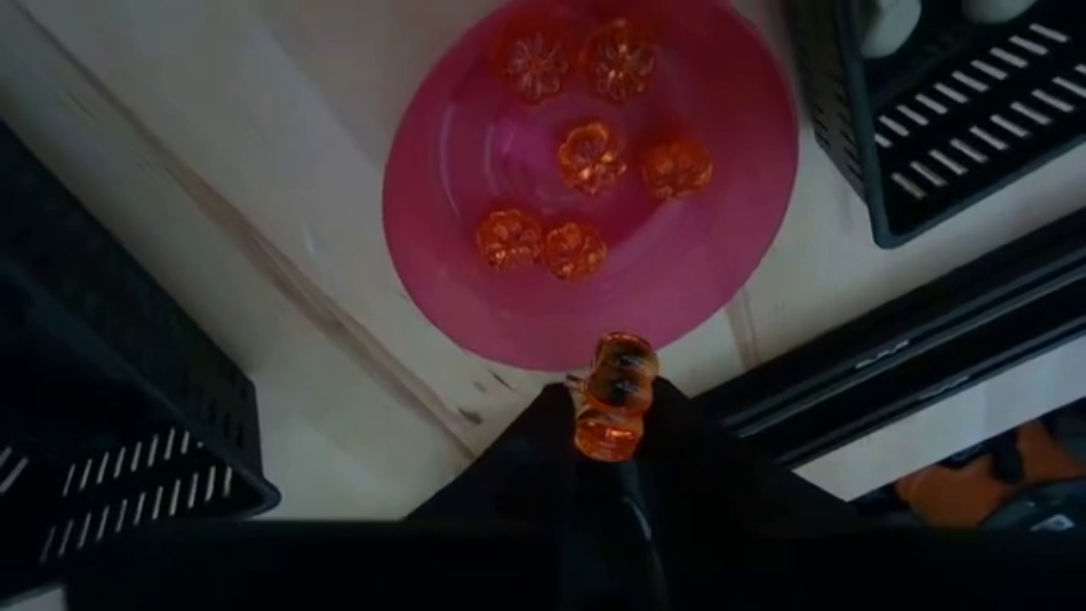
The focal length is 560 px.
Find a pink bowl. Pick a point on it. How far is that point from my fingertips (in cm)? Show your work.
Where the fingertips would meet: pixel (599, 403), depth ≈ 10.9 cm
Pink bowl: pixel (472, 160), depth ≈ 18.0 cm
Ahead = object depth − fingertip depth = 18.0 − 10.9 = 7.1 cm
Right of the fingertips ≈ -3.4 cm
Down from the fingertips ≈ -6.7 cm
Distance = √(ahead² + right² + down²) = √(7.1² + (-3.4)² + (-6.7)²) = 10.3 cm
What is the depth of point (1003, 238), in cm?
26.1
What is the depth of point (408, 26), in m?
0.16
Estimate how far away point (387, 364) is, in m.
0.23
